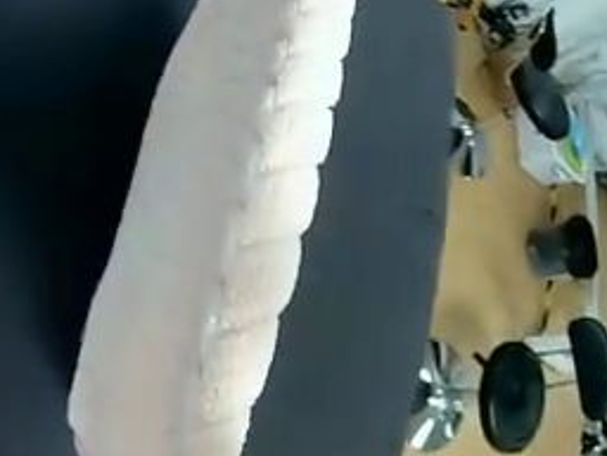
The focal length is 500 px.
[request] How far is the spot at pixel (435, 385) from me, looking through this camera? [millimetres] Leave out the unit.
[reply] 1432
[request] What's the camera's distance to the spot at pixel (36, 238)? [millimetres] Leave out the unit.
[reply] 372
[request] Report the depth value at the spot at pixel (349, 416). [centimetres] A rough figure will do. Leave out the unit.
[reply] 48
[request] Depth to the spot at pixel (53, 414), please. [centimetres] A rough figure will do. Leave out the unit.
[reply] 34
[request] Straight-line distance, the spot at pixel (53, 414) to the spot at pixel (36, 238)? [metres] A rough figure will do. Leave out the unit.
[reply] 0.15
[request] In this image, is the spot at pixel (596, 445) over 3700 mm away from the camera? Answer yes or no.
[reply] No.
